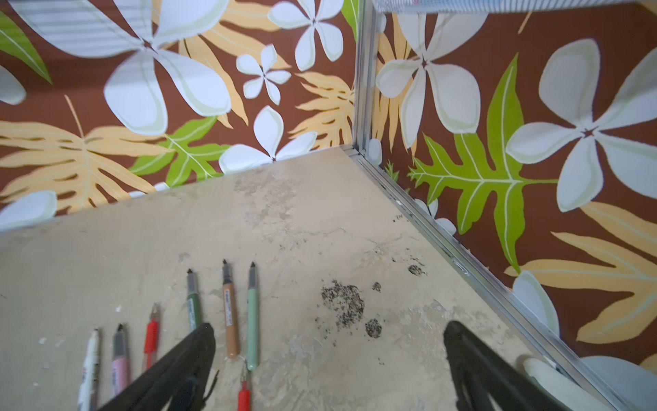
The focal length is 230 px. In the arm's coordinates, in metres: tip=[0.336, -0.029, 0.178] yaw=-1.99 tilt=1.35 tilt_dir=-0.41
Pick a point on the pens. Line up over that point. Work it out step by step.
Pens: pixel (253, 316)
Going straight down, the gripper lands: below the image
Offset right in the image ≈ -0.091 m
Offset up in the image ≈ 0.086 m
Image right, in the arm's axes = (cos(yaw), sin(yaw)) = (cos(-1.99), sin(-1.99)) = (-0.407, -0.913)
Image up, in the arm's axes = (-sin(yaw), cos(yaw)) = (0.913, -0.407)
Move = offset right * image right + offset up * image up = -0.091 * (-0.407, -0.913) + 0.086 * (0.913, -0.407) = (0.116, 0.048) m
Goal = tip + move = (0.336, -0.029) + (0.116, 0.048) = (0.452, 0.019) m
Length of the move = sqrt(0.116^2 + 0.048^2) = 0.126 m
Lined up already (within 0.02 m)? 0.126 >= 0.02, so no
